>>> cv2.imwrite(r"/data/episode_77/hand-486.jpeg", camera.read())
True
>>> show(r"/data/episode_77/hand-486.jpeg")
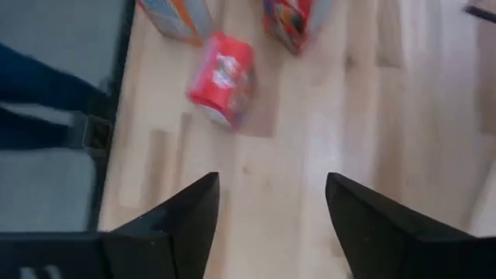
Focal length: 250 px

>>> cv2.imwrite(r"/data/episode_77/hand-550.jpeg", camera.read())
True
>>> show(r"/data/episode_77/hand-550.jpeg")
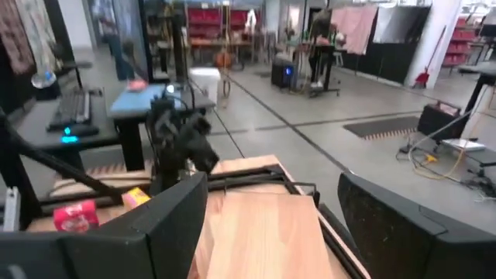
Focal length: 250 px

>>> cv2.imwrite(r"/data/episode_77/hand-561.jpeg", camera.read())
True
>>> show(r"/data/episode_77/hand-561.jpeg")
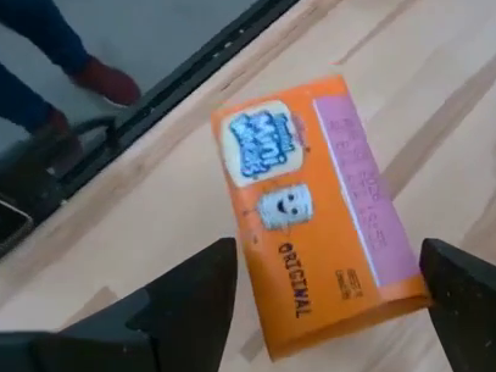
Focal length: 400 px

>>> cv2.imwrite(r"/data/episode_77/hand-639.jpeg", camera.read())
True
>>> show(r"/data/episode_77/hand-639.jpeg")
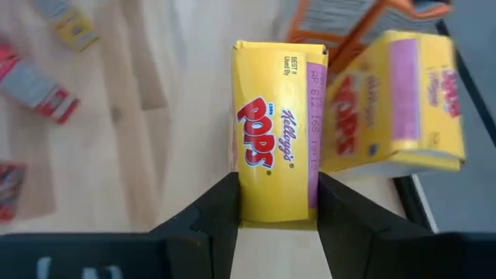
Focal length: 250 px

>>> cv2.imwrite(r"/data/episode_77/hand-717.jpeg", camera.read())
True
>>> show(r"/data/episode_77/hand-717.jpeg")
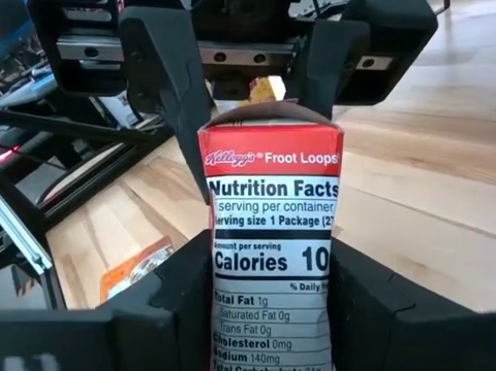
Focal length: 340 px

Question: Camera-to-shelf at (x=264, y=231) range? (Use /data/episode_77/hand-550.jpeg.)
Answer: The shelf at (x=264, y=231) appears at a camera distance of 46.3cm.

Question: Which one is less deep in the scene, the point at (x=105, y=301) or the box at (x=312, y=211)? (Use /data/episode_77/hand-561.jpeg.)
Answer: Measured from the camera, the closer of the point at (x=105, y=301) and the box at (x=312, y=211) is the box at (x=312, y=211).

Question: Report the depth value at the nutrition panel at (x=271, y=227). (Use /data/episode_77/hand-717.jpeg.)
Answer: The estimated depth of the nutrition panel at (x=271, y=227) from the camera is 8.5cm.

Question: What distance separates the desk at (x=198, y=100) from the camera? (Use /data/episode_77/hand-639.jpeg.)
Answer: The camera is separated from the desk at (x=198, y=100) by 23.4cm.

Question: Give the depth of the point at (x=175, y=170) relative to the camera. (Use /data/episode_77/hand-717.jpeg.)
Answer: The point at (x=175, y=170) lies at roughly 49.0cm from the camera.

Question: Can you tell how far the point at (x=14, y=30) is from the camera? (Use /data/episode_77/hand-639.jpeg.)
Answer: Relative to the camera, the point at (x=14, y=30) sits at a depth of 37.4cm.

